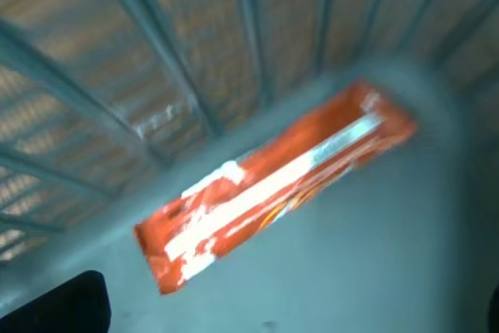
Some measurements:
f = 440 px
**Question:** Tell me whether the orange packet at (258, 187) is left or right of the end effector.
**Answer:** I'm going with left.

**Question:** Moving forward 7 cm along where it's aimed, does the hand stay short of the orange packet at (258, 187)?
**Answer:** yep

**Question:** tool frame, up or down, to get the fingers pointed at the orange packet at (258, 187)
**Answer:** It's down in the gripper's frame.

